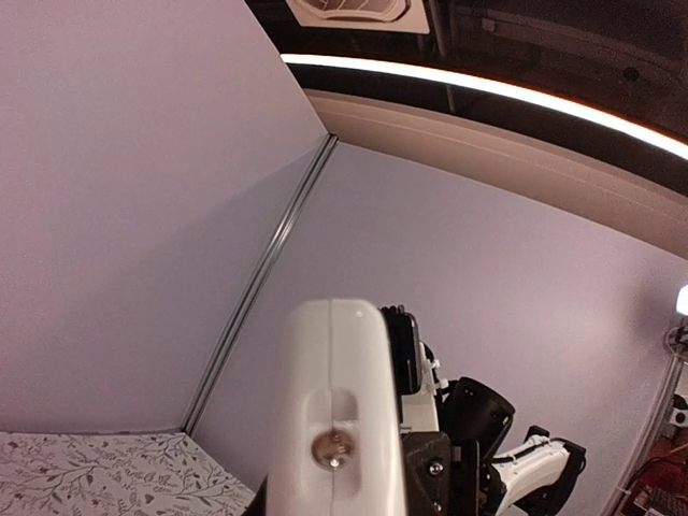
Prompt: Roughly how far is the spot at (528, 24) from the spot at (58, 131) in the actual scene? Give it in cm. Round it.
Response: 233 centimetres.

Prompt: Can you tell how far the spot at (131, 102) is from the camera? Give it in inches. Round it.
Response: 20 inches.

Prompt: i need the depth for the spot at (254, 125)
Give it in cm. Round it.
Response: 77 centimetres.

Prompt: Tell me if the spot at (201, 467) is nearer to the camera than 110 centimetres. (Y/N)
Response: Y.

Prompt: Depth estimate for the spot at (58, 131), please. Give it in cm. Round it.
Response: 42 centimetres.

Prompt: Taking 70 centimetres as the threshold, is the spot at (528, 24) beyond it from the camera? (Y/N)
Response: Y.

